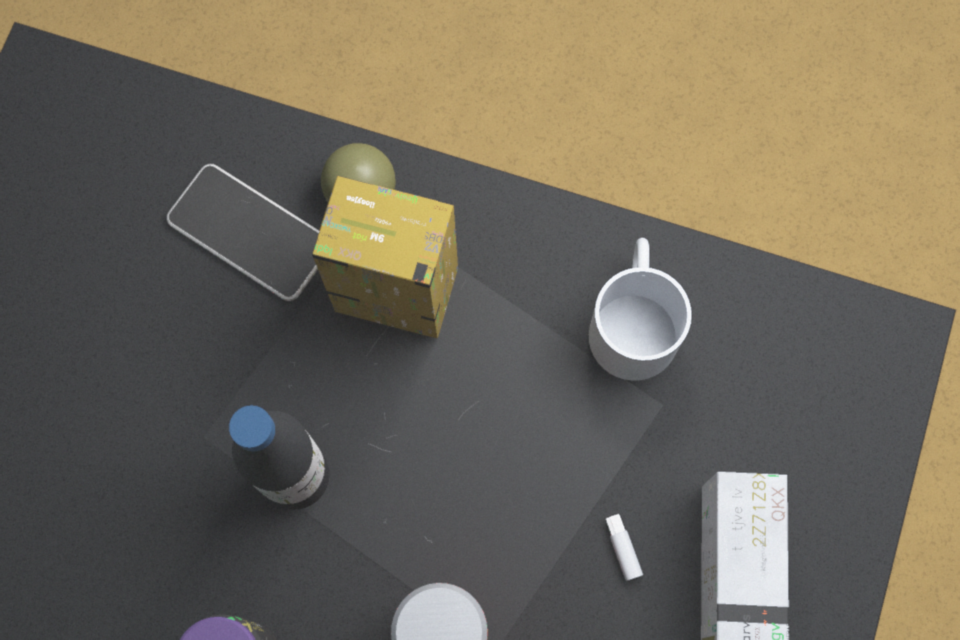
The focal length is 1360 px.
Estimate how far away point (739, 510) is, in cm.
109.3
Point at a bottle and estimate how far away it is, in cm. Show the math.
Pixel: (278, 457)
Opposite edges: (249, 482), (303, 429)
Apparent size = √((303 − 249)² + (482 − 429)²) = 76 px
True size ≈ 5.8 cm
Distance from the camera = focal length × true size ÷ apparent size = 1360 × 5.8 ÷ 76 = 103.8 cm
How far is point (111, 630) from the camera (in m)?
1.154
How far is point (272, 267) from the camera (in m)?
1.228
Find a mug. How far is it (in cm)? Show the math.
Pixel: (639, 320)
Opposite edges: (605, 368), (671, 278)
Apparent size = √((671 − 605)² + (368 − 278)²) = 112 px
True size ≈ 9.8 cm
Distance from the camera = focal length × true size ÷ apparent size = 1360 × 9.8 ÷ 112 = 119.0 cm
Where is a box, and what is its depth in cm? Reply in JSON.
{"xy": [387, 256], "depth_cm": 106.1}
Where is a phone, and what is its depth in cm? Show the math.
Pixel: (247, 231)
Opposite edges: (185, 190), (313, 273)
Apparent size = √((313 − 185)² + (273 − 190)²) = 153 px
True size ≈ 14.4 cm
Distance from the camera = focal length × true size ÷ apparent size = 1360 × 14.4 ÷ 153 = 128.0 cm
